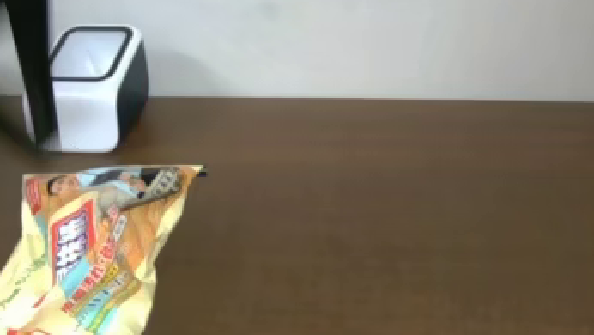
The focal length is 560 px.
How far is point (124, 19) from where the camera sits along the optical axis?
24.02 inches

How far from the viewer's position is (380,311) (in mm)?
341

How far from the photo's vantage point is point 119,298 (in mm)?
320

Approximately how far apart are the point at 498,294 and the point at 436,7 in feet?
1.093

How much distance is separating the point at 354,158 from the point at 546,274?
0.199m

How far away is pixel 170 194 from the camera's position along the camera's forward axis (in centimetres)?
37.1

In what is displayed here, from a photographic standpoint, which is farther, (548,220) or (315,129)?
(315,129)

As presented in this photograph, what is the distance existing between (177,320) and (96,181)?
10.5cm

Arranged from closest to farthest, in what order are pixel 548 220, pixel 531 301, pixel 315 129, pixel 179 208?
pixel 531 301, pixel 179 208, pixel 548 220, pixel 315 129

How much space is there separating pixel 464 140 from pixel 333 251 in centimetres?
21.6

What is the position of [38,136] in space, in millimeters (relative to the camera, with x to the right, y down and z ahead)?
(-115, -14, 249)

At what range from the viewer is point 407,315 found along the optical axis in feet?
1.106

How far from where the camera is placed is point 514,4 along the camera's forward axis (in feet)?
1.854

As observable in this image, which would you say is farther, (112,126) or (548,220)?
(112,126)

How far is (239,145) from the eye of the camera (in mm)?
537

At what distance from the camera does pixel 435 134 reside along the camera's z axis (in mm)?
549

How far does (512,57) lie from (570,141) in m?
0.118

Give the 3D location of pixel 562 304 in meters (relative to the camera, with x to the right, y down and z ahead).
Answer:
(0.164, 0.085, 0.341)

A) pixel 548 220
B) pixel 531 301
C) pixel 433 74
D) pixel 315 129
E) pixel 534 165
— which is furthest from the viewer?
pixel 433 74

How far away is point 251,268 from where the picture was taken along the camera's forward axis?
378mm

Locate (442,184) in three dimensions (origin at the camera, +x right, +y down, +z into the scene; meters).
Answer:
(0.122, 0.014, 0.468)

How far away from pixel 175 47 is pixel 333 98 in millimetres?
186

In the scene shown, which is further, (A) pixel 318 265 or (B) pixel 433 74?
(B) pixel 433 74
